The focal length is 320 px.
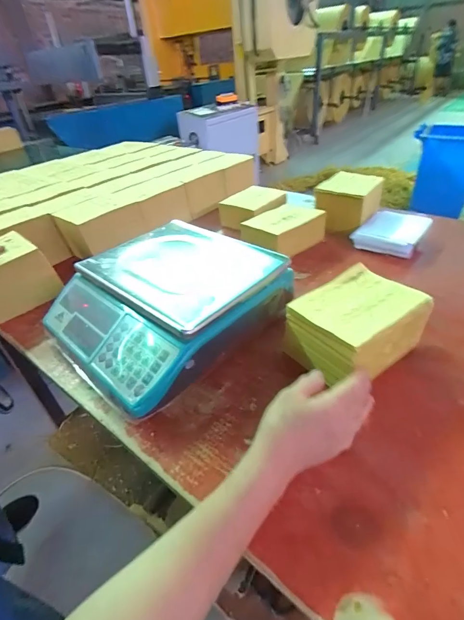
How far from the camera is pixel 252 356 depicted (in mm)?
496

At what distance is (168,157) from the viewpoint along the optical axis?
1079 mm

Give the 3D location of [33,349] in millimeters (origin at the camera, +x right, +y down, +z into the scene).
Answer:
(-333, 67, 540)

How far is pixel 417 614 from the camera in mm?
254

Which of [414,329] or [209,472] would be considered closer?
[209,472]

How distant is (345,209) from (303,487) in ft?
2.037

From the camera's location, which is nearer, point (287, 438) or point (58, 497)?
point (287, 438)

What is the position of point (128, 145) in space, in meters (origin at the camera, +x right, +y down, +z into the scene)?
(-0.395, -0.627, 1.231)

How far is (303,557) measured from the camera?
28.8 cm

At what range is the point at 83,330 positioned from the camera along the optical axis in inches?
19.01

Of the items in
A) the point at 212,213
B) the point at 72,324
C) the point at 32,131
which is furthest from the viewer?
the point at 32,131

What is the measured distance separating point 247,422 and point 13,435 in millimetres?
1324

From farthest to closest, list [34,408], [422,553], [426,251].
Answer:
[34,408], [426,251], [422,553]

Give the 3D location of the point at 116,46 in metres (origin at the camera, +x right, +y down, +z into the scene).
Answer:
(-0.773, -1.759, 2.148)

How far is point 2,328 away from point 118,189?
47.2 centimetres

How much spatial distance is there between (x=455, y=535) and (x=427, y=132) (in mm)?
2732

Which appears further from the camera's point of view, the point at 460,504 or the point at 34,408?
the point at 34,408

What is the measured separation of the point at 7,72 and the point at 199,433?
2.130 m

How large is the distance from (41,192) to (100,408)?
0.694 m

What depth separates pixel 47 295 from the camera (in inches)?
24.81

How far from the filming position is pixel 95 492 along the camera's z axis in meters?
1.170

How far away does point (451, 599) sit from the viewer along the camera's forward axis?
0.851 ft

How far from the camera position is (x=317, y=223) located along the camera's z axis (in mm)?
736
